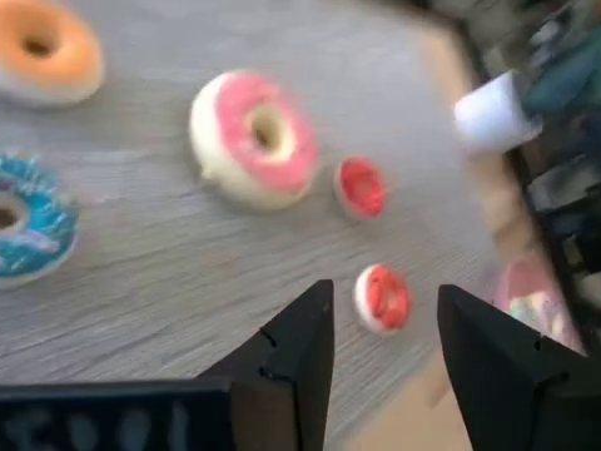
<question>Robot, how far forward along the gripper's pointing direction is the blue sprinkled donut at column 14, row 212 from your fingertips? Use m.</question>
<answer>0.048m.</answer>
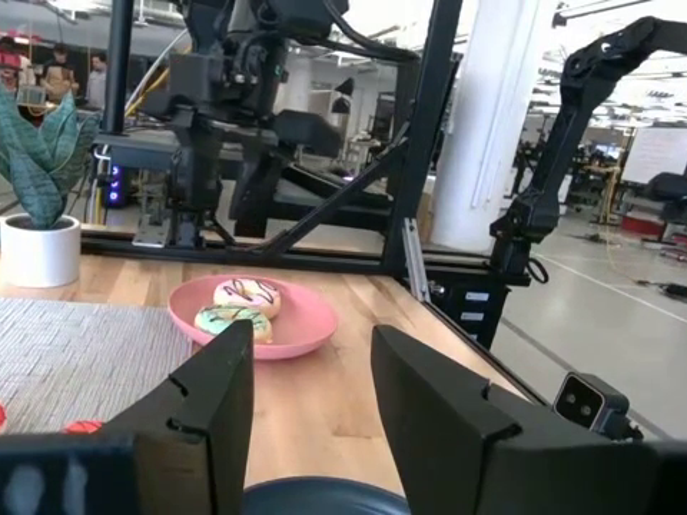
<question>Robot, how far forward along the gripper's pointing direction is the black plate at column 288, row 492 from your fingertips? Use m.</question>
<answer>0.131m.</answer>
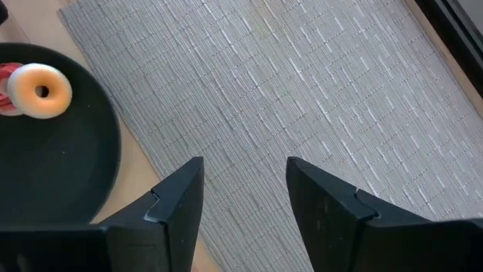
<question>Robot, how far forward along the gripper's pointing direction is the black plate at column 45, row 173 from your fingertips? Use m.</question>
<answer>0.123m.</answer>
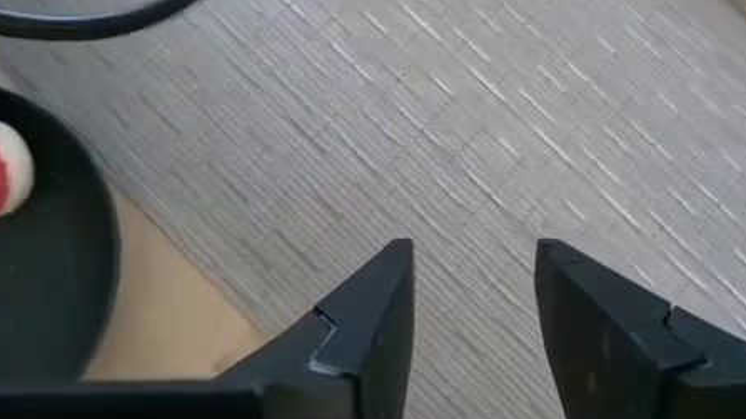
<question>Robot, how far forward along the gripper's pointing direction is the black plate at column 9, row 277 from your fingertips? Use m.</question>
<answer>0.138m.</answer>
